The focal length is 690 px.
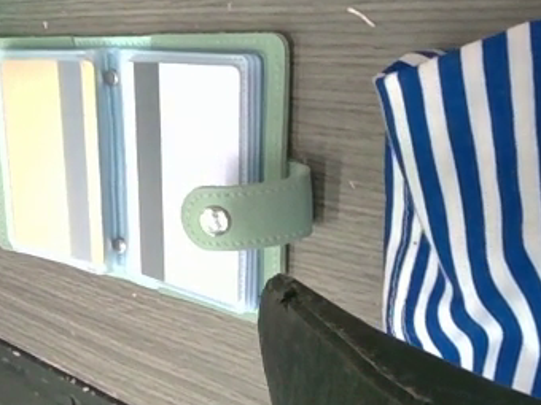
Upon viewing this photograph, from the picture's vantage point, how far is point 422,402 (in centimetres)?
8.3

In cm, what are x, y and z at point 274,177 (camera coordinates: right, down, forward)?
(0.0, -0.8, 23.6)

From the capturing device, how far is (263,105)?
232 mm

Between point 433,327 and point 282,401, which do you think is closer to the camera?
point 282,401

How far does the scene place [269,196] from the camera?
0.719 feet

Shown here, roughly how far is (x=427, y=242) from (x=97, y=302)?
16.2 centimetres

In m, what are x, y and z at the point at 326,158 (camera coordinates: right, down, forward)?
(0.016, -0.014, 0.230)

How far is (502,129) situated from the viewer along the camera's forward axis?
0.17 m

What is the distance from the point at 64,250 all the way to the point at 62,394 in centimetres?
9.5

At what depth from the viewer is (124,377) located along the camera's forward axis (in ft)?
1.02

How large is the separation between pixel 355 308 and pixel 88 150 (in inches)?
4.65

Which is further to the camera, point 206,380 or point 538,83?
point 206,380

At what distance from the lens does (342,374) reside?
10.3 cm

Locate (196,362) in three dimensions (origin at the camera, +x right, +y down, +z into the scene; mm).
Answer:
(-31, 66, 283)

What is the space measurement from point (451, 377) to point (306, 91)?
5.74 inches

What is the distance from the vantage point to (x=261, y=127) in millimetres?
234

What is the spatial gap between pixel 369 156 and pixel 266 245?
41 millimetres

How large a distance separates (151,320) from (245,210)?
97 mm

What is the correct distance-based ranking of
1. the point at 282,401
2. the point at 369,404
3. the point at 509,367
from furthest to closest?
the point at 509,367 → the point at 282,401 → the point at 369,404

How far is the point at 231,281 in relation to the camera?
0.824 feet

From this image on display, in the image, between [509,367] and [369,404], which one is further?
[509,367]

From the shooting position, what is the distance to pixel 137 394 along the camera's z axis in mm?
308

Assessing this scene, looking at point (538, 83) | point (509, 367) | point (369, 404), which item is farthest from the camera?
point (509, 367)
